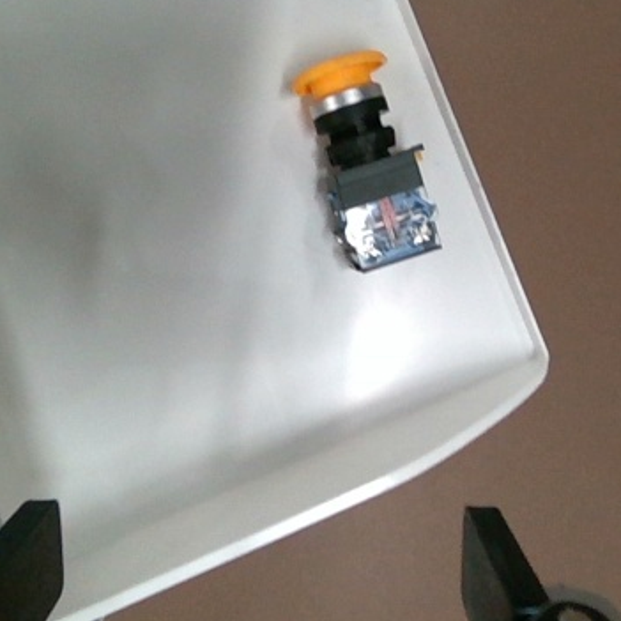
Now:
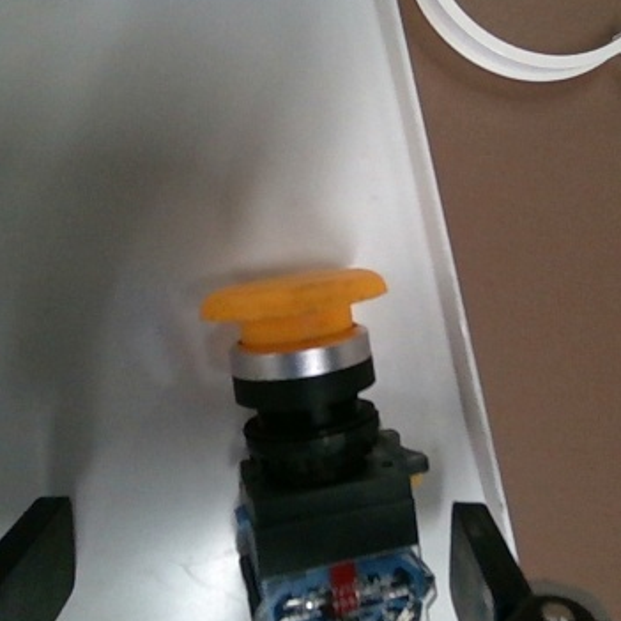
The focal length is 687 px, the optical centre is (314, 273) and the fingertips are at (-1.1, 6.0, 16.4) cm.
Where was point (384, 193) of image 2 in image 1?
[383, 20]
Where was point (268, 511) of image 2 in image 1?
[341, 177]
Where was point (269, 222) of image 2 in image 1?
[319, 44]
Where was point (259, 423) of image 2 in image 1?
[330, 140]
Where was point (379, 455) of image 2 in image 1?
[396, 148]
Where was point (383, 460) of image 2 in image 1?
[398, 150]
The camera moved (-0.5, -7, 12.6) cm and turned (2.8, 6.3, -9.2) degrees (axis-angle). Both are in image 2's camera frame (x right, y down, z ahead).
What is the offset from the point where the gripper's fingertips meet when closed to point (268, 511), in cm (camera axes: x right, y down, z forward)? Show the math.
Match in image 1: (341, 177)
Lens distortion: small
Without the rotation = (341, 177) rotated by (-2.8, -6.3, 9.2) degrees = (278, 210)
Shift in y = 210 - 511 = -301 px
Pixels from centre = 210 - 273 = -63 px
Depth = (focal length · move down - pixels from centre · move ahead) / shift = (687 · (-7) - (-63) · 12.6) / (-301) = (-4809 - (-793.8)) / (-301) = -4015.2 / (-301) = 13.3 cm
Right of the camera = (x - centre x) · depth / focal length = (268 - 314) · 13.3 / 687 = -0.9 cm
Down from the camera = (y - centre y) · depth / focal length = (511 - 273) · 13.3 / 687 = 4.6 cm
Offset = (right, down, depth) - fingertips = (-0.9, 4.6, 13.3) - (-1.1, 6.0, 16.4) = (0.2, -1.4, -3.1) cm
Would closing now pinch that exact spot? maybe
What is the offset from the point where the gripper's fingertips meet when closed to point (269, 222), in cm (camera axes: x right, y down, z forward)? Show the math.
Match in image 1: (319, 44)
Lens distortion: small
Without the rotation = (319, 44) rotated by (-2.8, -6.3, 9.2) degrees = (278, 78)
Shift in y = 78 - 222 = -144 px
Pixels from centre = 78 - 273 = -195 px
Depth = (focal length · move down - pixels from centre · move ahead) / shift = (687 · (-7) - (-195) · 12.6) / (-144) = (-4809 - (-2457)) / (-144) = -2352 / (-144) = 16.3 cm
Right of the camera = (x - centre x) · depth / focal length = (269 - 314) · 16.3 / 687 = -1.1 cm
Down from the camera = (y - centre y) · depth / focal length = (222 - 273) · 16.3 / 687 = -1.2 cm
Offset = (right, down, depth) - fingertips = (-1.1, -1.2, 16.3) - (-1.1, 6.0, 16.4) = (0.0, -7.2, -0.1) cm
Would closing now pinch that exact spot? no
